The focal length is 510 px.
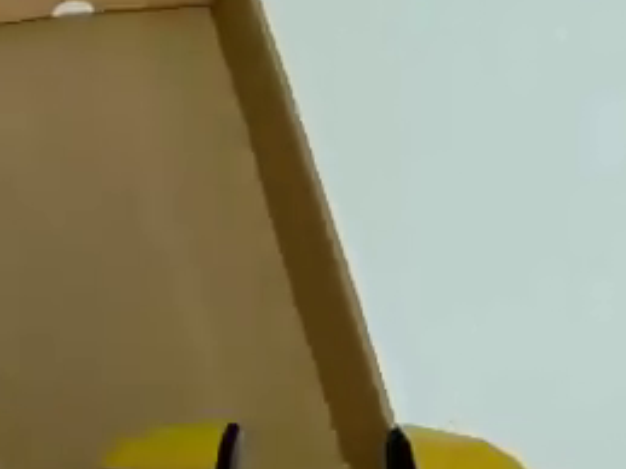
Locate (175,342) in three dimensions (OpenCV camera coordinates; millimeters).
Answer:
(-57, 45, 204)

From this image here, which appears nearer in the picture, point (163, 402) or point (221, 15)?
point (163, 402)

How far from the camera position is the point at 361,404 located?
0.669 feet

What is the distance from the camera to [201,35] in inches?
9.69

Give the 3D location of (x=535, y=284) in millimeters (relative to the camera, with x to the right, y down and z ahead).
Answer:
(148, 34, 317)

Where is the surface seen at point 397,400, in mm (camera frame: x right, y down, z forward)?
(50, 96, 283)

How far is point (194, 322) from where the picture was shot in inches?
8.24

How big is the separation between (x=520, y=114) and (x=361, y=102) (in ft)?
0.41

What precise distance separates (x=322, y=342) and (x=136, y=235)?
9.2 centimetres

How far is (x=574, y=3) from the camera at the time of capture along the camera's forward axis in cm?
39.0

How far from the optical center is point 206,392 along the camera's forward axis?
0.668 ft

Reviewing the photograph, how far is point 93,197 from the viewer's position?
202 millimetres

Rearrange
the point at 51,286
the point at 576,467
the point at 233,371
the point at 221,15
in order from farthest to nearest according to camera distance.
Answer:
the point at 576,467 → the point at 221,15 → the point at 233,371 → the point at 51,286

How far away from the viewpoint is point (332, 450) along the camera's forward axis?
220 millimetres

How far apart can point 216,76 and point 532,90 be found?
244mm

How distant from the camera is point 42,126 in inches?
7.81

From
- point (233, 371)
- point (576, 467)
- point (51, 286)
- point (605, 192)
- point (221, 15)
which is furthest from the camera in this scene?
point (605, 192)

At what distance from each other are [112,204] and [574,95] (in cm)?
34.8

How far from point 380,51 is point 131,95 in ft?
0.60

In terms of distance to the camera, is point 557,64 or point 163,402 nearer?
point 163,402

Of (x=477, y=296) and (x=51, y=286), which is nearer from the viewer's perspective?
(x=51, y=286)

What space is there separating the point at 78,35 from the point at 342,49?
17.6 cm

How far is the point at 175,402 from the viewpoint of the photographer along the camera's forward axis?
0.20m
